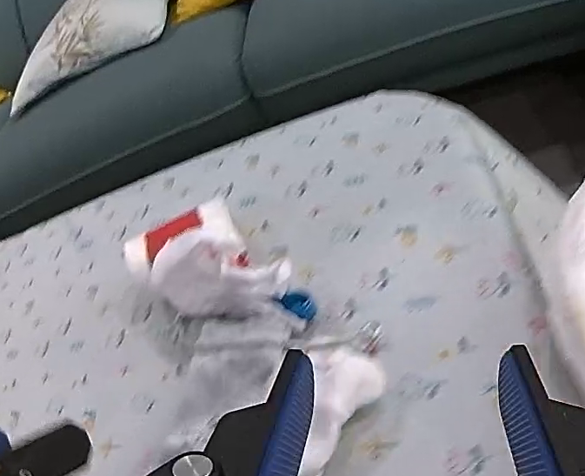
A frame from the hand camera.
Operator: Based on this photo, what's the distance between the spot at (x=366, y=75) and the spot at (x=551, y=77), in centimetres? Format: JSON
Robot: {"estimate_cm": 52}
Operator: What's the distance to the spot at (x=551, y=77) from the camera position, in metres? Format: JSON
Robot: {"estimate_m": 1.10}
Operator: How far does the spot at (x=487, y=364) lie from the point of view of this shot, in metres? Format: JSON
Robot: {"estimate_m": 0.27}
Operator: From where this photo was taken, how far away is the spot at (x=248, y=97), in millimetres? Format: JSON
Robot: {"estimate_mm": 915}
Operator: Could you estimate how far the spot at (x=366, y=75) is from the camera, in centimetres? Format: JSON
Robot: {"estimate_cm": 88}
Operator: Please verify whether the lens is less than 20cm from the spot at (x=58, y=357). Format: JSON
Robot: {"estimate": false}
